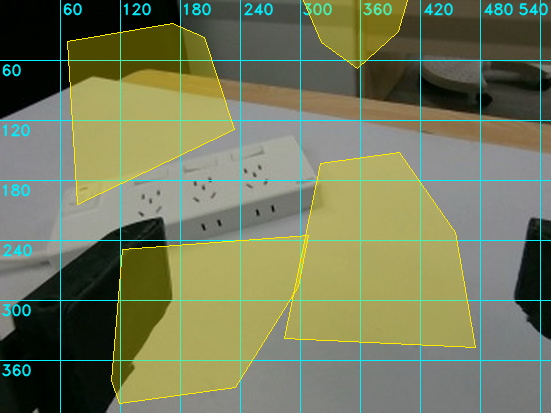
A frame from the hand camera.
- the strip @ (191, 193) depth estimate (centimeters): 31.4
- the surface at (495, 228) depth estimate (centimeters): 26.5
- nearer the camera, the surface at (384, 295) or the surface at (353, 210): surface at (384, 295)
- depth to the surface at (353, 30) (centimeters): 137.4
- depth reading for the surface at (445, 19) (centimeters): 121.9
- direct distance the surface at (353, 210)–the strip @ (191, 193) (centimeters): 13.4
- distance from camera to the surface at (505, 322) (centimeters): 20.8
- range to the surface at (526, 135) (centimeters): 38.0
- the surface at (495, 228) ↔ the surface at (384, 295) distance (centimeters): 10.5
